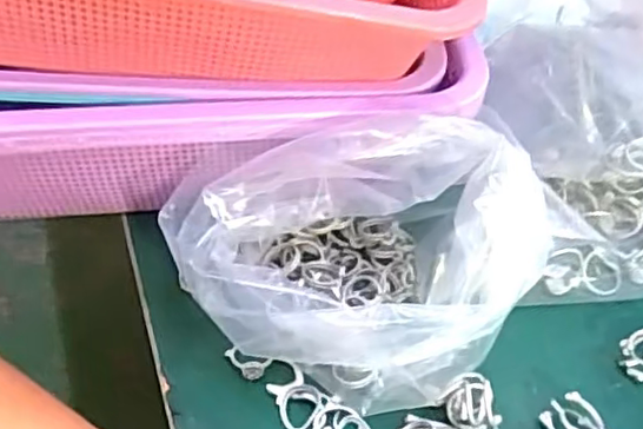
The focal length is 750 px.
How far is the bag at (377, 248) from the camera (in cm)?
34.2
